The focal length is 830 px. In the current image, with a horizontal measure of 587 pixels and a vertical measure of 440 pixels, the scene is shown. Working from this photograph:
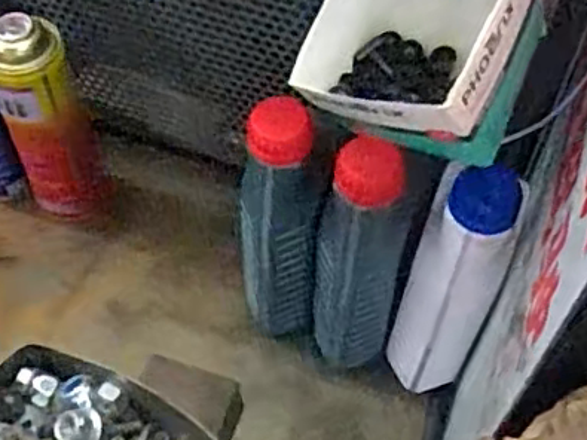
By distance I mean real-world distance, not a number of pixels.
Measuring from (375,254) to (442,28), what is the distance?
19.9 centimetres

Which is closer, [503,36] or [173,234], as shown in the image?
[503,36]

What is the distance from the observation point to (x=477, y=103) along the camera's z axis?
0.393m

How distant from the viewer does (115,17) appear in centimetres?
78.1

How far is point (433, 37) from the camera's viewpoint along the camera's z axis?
0.493 metres

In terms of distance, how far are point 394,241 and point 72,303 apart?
33.8 cm

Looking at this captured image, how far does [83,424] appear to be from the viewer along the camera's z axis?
45.5 cm

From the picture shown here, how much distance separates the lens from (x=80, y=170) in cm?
77.9

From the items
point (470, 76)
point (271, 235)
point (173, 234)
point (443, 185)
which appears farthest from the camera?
point (173, 234)

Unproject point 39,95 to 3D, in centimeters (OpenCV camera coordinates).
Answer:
(-21.4, -10.4, 69.0)

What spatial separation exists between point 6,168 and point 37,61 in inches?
6.76

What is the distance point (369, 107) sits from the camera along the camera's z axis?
0.402 m

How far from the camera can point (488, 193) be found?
55.0cm

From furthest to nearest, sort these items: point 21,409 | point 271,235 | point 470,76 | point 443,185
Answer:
point 271,235
point 443,185
point 21,409
point 470,76

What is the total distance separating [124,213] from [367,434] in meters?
0.323

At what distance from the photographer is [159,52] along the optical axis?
2.631ft

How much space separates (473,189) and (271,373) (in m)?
0.299

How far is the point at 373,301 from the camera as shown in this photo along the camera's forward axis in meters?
0.671

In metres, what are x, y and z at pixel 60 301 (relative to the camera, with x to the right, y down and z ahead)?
(-0.224, 0.078, 0.788)

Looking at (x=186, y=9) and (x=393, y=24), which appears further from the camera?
(x=186, y=9)

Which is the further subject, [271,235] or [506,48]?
[271,235]

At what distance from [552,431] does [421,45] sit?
24.9 cm

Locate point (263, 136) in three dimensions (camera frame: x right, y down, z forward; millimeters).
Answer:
(-20, -56, 552)
